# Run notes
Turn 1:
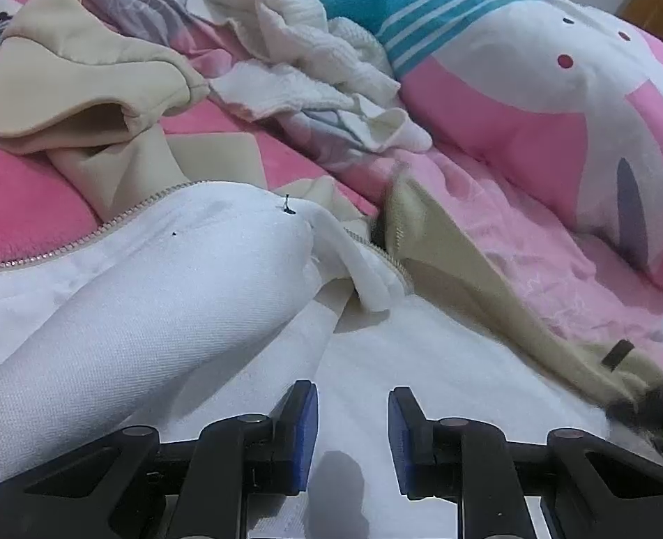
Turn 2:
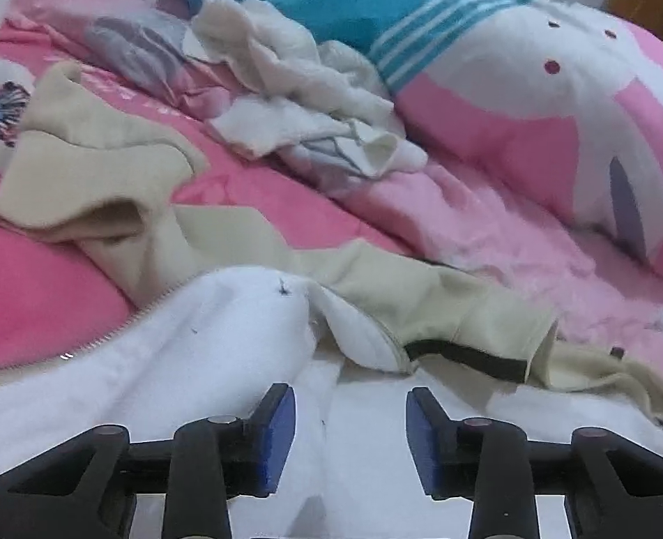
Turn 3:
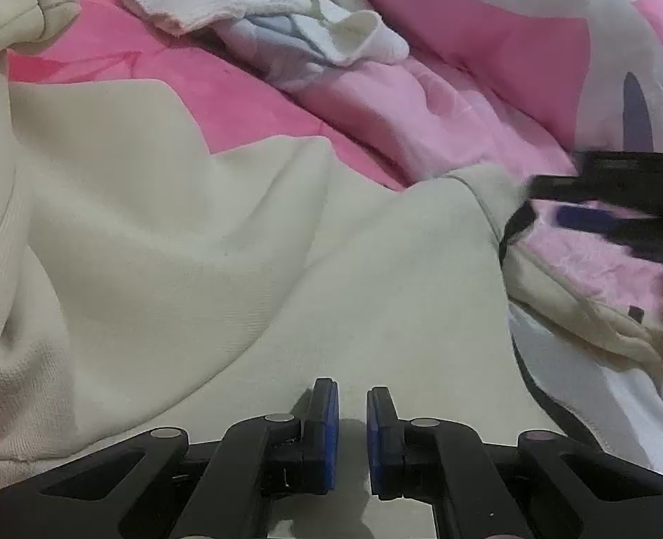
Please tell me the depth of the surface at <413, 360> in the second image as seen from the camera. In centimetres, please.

35.0

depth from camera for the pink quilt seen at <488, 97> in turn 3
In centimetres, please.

57.1

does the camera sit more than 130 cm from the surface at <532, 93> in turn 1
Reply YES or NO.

NO

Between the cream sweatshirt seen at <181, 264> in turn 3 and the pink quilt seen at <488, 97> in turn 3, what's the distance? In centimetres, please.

52.1

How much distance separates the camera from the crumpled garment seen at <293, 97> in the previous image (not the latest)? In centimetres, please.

58.5

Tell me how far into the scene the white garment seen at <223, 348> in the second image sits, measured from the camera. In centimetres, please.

17.9

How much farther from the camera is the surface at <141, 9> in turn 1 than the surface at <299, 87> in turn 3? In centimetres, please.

11.7

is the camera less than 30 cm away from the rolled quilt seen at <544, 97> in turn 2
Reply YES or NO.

NO

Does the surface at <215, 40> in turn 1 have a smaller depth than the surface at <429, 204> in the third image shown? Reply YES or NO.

NO

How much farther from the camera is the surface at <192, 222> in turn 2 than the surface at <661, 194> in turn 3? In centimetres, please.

9.6

